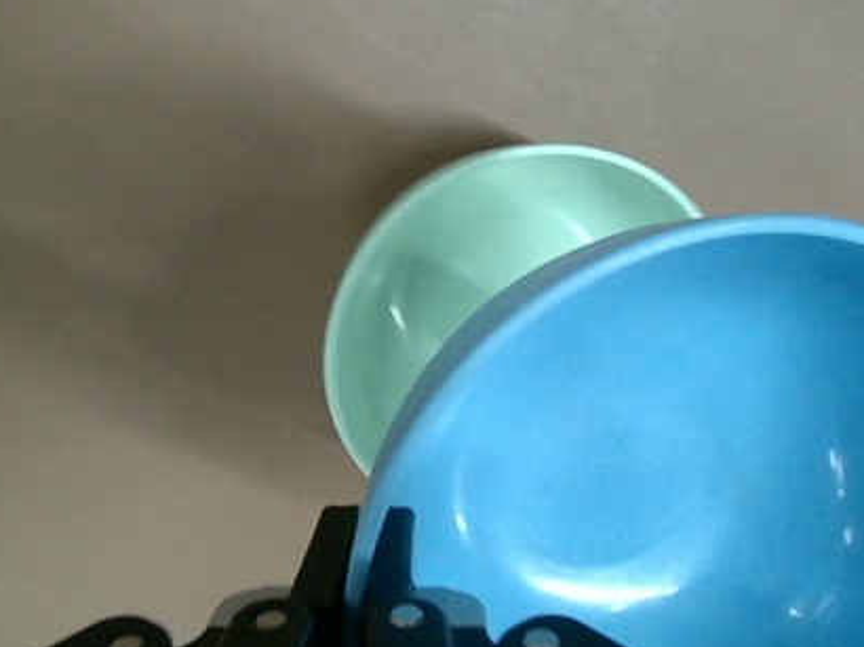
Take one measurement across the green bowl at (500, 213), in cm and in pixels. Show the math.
Actual span ~ 11.7 cm
Opposite edges: (325, 378), (616, 154)
Span in pixels = sqrt((616 - 325)**2 + (378 - 154)**2) = 367 px
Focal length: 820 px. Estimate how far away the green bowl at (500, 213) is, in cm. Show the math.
Distance = focal length * actual span / span in pixels = 820 * 11.7 / 367 = 26.1 cm
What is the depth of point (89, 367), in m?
0.287
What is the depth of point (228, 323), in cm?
29.2
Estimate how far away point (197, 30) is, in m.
0.259
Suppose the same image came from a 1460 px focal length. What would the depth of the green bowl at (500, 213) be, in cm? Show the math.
Distance = focal length * actual span / span in pixels = 1460 * 11.7 / 367 = 46.5 cm
